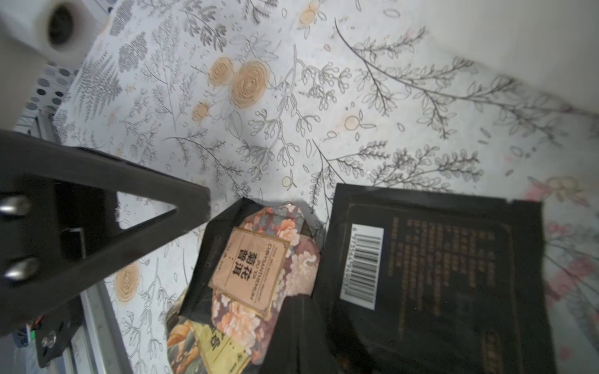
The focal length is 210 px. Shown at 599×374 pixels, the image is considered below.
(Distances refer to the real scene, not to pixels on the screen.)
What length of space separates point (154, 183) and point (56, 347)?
255 millimetres

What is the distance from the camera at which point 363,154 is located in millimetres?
124

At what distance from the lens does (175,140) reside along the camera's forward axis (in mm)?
205

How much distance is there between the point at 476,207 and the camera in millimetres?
94

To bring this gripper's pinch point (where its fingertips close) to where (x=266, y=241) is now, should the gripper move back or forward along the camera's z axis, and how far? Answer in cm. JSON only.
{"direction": "forward", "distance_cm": 2.9}

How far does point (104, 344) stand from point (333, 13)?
33.1 cm

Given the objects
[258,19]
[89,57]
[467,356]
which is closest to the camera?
[467,356]

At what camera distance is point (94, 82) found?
12.38 inches

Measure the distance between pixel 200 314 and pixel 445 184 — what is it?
0.154m

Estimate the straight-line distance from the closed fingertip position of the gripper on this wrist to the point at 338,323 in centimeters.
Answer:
2.1

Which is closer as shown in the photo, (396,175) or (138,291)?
(396,175)

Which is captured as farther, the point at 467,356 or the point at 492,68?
the point at 492,68

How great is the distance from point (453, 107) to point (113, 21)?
0.468 m

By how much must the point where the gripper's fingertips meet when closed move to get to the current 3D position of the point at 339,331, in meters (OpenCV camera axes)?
(0.019, 0.012, 0.002)

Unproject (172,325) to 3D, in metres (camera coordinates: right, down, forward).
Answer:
(-0.084, 0.087, 0.141)

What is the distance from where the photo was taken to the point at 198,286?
13.5 centimetres

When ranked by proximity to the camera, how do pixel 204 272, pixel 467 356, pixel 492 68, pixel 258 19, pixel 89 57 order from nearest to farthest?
pixel 467 356
pixel 492 68
pixel 204 272
pixel 258 19
pixel 89 57

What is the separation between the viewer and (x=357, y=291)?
0.101 meters

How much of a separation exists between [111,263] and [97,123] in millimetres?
299

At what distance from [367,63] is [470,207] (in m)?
0.097

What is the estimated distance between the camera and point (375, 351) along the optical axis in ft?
0.294

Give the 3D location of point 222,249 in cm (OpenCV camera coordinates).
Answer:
(-4.9, 3.9, 13.8)

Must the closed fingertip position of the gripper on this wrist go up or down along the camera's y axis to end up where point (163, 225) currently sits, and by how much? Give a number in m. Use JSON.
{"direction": "up", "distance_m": 0.033}

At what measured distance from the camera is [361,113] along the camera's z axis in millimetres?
129

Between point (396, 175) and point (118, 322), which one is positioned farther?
point (118, 322)

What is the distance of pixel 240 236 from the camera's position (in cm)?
13.6

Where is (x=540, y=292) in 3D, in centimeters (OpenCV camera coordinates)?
(9.0, 3.6, 7.7)
